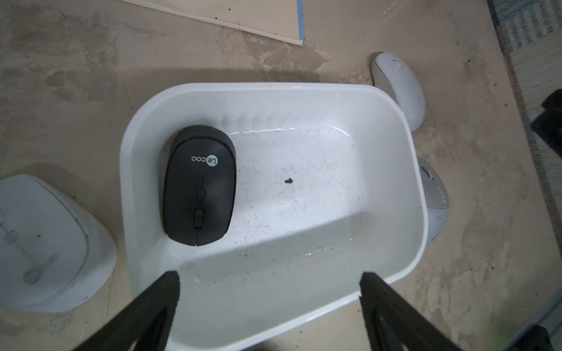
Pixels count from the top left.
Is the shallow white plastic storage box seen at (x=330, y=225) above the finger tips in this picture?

yes

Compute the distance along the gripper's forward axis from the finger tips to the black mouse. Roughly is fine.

3 inches

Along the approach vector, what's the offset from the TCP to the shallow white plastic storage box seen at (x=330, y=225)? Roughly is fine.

4 inches

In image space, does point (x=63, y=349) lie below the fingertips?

yes

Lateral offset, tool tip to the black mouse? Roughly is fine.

2 inches to the left

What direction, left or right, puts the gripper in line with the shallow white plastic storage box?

right

